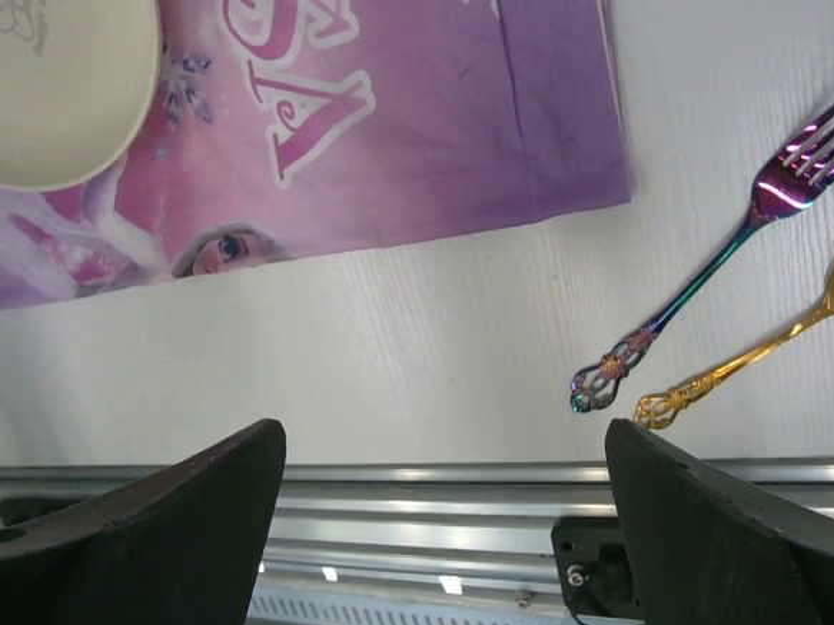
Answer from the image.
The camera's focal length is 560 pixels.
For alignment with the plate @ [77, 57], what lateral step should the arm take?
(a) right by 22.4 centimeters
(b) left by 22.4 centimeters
b

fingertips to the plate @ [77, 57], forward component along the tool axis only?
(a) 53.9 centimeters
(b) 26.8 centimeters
b

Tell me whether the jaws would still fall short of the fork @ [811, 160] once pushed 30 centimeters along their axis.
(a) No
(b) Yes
a

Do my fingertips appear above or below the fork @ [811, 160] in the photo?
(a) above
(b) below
b

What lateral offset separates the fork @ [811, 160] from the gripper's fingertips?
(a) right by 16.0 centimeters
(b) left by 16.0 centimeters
a

